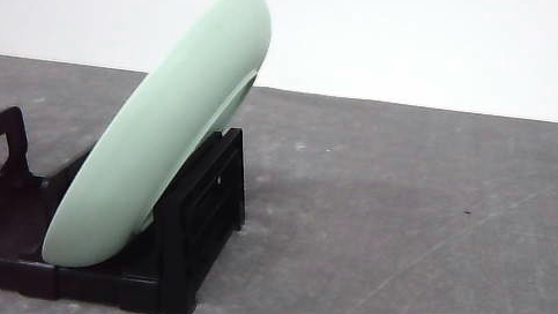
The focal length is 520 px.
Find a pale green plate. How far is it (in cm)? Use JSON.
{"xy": [188, 98], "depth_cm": 23.2}
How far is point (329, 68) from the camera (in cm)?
68.9
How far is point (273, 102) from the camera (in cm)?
65.9
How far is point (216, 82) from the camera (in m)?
0.24
